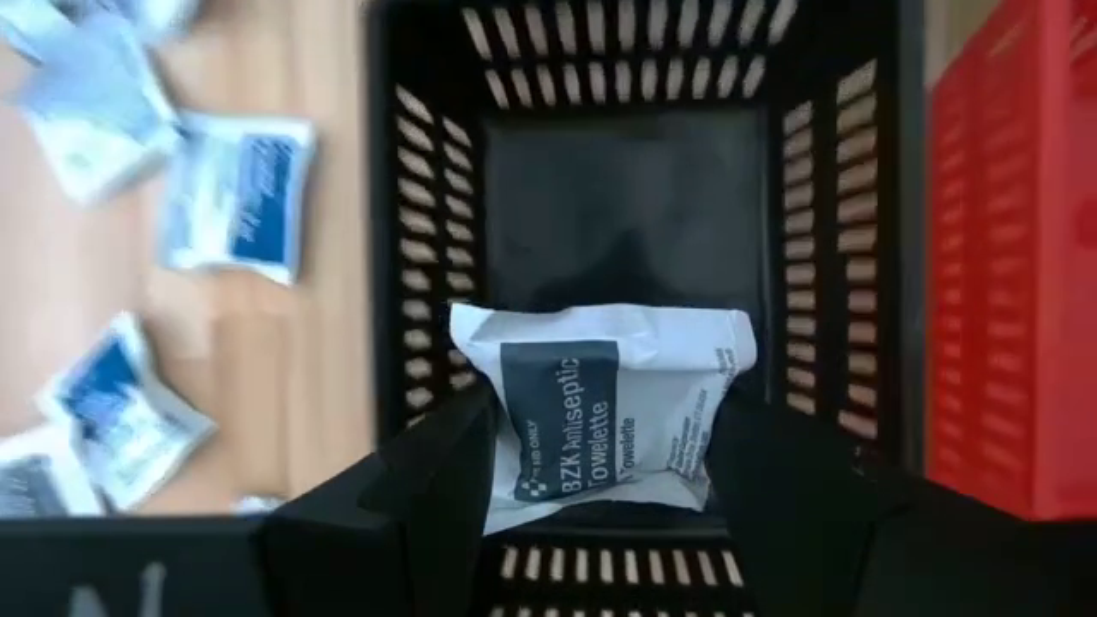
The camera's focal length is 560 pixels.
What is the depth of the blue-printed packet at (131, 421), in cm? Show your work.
True size: about 4.9 cm
Edges: (84, 357), (170, 475)
Apparent size = sqrt((170 - 84)^2 + (475 - 357)^2) = 146 px
Distance from the camera = focal length * true size / apparent size = 560 * 4.9 / 146 = 18.8 cm
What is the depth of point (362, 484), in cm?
6.5
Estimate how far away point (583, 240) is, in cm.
16.6
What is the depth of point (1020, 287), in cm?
11.0
